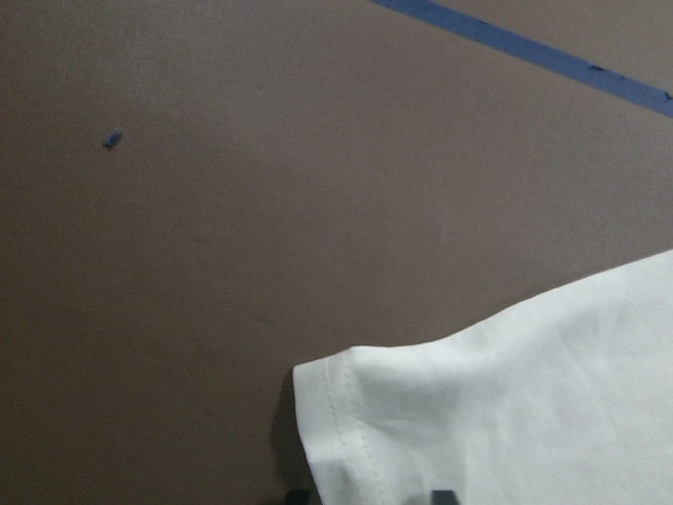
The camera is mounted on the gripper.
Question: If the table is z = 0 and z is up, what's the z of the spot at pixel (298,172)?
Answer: About 0.000 m.

